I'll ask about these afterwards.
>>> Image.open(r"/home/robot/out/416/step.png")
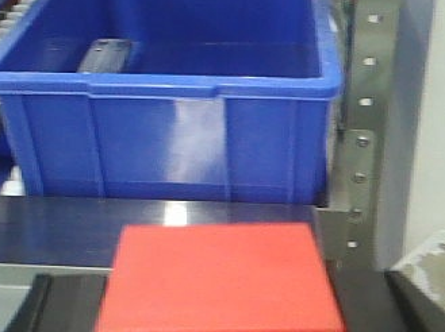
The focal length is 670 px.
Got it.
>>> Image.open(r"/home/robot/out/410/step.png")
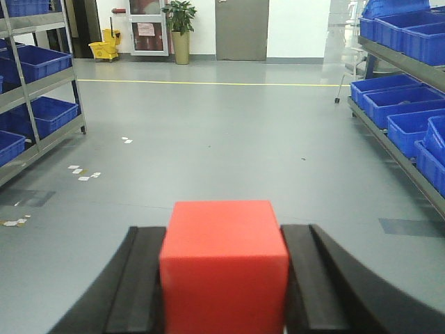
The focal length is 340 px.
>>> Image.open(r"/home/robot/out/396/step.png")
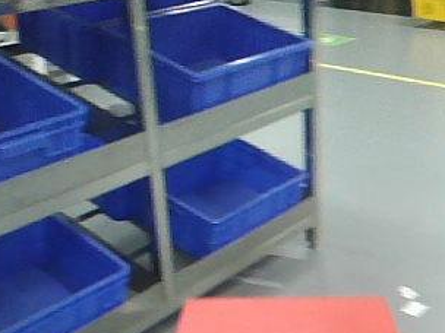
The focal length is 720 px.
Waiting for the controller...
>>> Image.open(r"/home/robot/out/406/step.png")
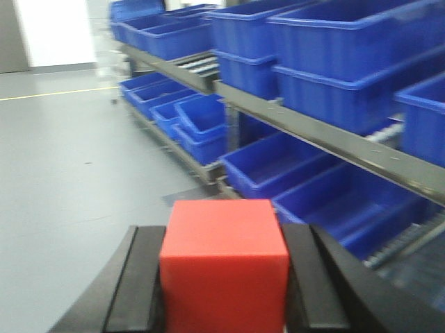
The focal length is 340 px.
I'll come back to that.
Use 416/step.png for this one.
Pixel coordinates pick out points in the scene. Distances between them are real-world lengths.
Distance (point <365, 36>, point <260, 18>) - 304 millimetres.
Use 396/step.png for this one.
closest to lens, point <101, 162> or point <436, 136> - Point <101, 162>.
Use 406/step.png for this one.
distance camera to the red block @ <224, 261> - 87 millimetres.
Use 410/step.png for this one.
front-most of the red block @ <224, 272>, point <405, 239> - The red block @ <224, 272>.
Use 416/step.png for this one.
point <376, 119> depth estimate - 791 millimetres.
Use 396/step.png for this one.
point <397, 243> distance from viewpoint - 2319 millimetres.
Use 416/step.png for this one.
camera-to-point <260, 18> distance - 1030 millimetres.
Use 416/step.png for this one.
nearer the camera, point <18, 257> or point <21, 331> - Point <21, 331>.
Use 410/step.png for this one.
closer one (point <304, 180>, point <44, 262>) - Point <44, 262>.
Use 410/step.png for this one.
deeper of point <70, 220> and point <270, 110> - Point <270, 110>.
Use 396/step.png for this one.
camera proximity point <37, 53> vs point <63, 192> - Point <63, 192>.
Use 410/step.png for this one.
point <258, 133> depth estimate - 2855 millimetres.
